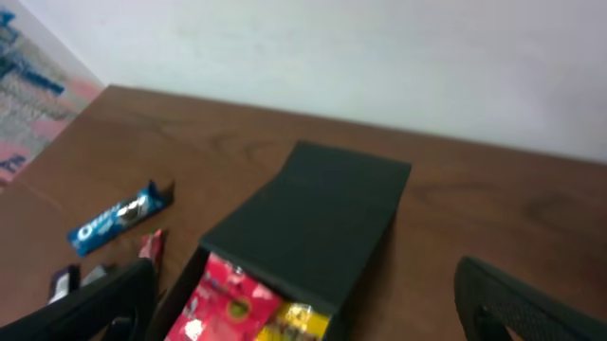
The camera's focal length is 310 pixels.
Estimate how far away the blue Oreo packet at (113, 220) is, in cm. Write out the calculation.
Physical size ≈ 17.0 cm
Opposite edges: (73, 246), (158, 193)
Size in the image = √((158 - 73)² + (246 - 193)²) = 100 px
Depth = focal length × physical size / size in the image = 310 × 17.0 / 100 = 52.7 cm
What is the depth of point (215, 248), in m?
0.381
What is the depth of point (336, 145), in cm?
52.3
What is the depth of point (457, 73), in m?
0.403
